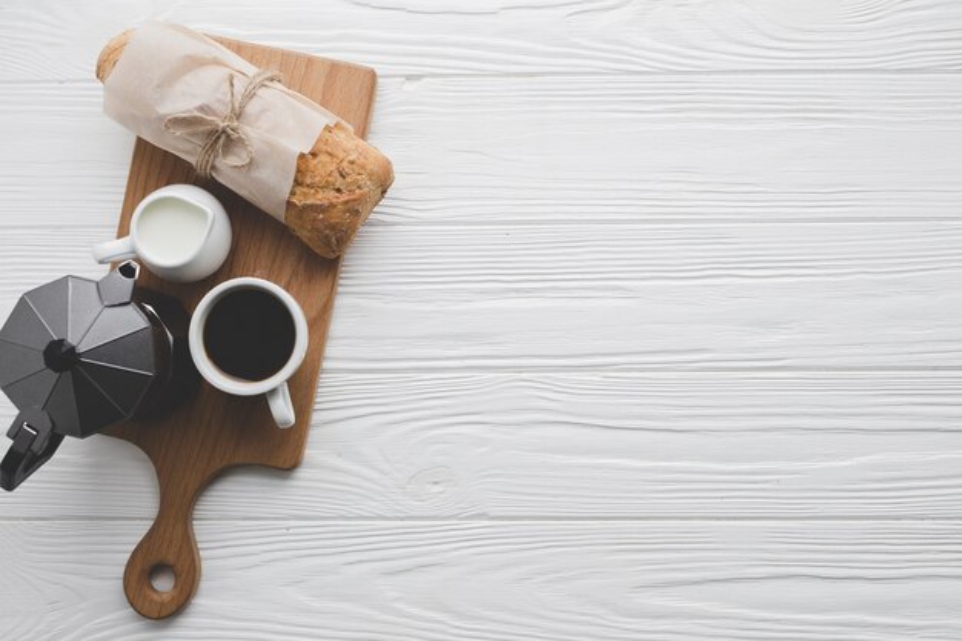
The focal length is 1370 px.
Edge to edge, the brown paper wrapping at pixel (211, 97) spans 77 mm.
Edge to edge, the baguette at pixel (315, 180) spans 77 mm.
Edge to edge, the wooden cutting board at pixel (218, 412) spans 138 mm.
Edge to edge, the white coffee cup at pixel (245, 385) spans 78 mm.
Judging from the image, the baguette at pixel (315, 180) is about 209 mm long.
